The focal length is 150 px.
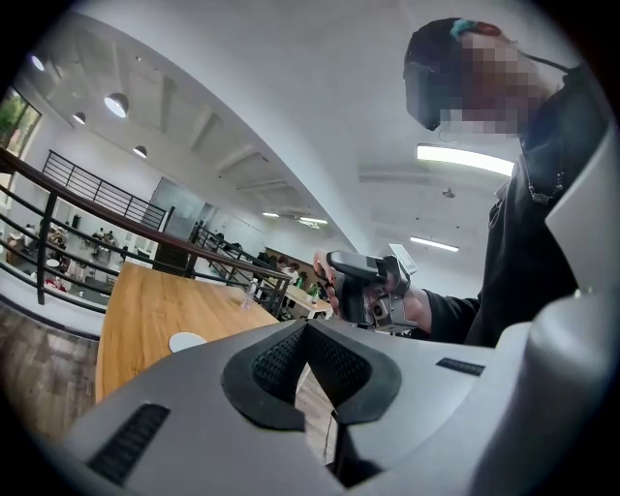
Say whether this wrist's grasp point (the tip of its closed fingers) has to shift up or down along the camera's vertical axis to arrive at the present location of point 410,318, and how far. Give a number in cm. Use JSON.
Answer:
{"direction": "down", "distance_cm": 7.2}

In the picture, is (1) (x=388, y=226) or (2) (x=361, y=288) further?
(1) (x=388, y=226)

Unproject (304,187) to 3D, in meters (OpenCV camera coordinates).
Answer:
(-0.026, -0.724, 1.685)

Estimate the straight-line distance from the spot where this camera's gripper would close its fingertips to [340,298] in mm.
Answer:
131

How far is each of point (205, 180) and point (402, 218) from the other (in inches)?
260.73

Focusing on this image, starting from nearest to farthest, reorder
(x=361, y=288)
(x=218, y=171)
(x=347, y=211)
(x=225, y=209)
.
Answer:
1. (x=361, y=288)
2. (x=347, y=211)
3. (x=218, y=171)
4. (x=225, y=209)

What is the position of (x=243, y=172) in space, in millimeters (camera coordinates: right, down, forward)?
(-2136, -2539, 4440)

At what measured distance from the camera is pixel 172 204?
183.99 inches

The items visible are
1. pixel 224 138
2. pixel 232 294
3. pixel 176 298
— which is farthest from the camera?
pixel 224 138

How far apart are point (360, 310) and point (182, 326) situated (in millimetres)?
689

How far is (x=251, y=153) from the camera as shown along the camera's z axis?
329.5cm

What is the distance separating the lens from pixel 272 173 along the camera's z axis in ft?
13.111

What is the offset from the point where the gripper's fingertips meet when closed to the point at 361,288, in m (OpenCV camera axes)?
(0.084, 0.014, 0.123)

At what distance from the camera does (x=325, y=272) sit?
0.231 m

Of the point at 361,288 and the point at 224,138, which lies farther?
the point at 224,138

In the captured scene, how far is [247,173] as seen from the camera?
443.4 cm

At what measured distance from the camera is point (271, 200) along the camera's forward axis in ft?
18.480

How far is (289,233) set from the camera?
19.804ft

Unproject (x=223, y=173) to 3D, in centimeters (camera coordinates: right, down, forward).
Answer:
(-321.3, -285.2, 487.1)

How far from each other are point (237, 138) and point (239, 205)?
3317mm

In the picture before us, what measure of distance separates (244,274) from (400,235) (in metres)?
4.117

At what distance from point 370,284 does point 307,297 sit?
1.829 metres

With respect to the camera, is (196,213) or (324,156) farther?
(196,213)

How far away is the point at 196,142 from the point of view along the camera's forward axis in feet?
11.181

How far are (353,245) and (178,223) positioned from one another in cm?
679.3

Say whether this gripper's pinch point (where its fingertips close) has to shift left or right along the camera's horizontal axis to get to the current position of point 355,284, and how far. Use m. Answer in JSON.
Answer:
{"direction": "right", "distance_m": 0.072}

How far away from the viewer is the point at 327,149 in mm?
1845
